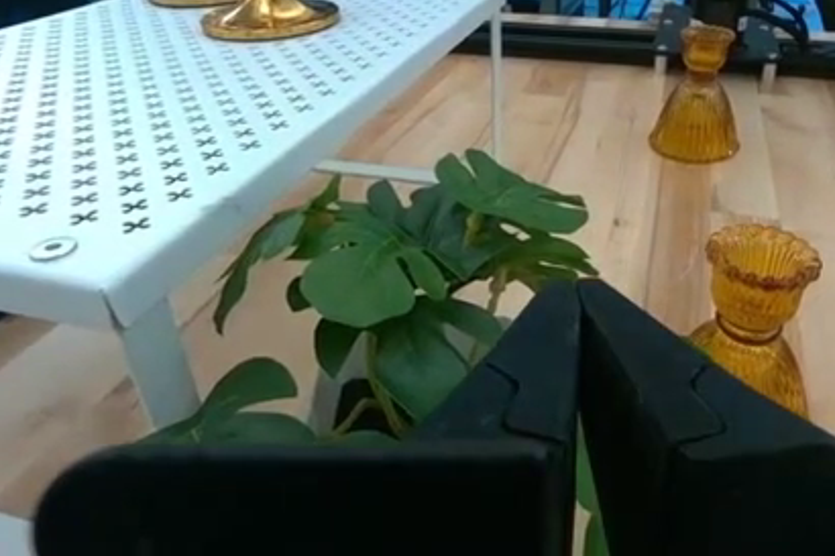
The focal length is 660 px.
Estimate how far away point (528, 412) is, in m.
0.063
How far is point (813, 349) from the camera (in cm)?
32.6
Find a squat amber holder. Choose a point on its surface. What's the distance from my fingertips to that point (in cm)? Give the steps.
Where the fingertips would meet: at (578, 314), depth ≈ 11.0 cm
Squat amber holder: at (691, 139), depth ≈ 50.8 cm
Ahead = object depth - fingertip depth = 50.8 - 11.0 = 39.8 cm
Right of the fingertips ≈ 12.4 cm
Down from the fingertips ≈ -6.5 cm
Distance = √(ahead² + right² + down²) = √(39.8² + 12.4² + (-6.5)²) = 42.2 cm
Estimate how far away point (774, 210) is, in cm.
44.2
